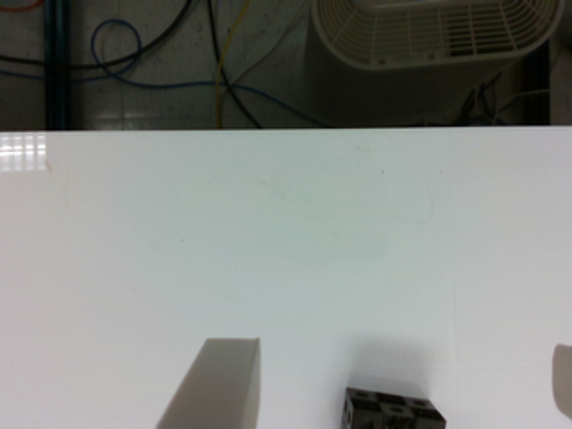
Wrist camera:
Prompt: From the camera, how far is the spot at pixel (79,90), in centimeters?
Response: 125.0

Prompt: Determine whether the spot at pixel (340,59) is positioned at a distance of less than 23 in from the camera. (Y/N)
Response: N

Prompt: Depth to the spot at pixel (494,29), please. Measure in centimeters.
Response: 79.5

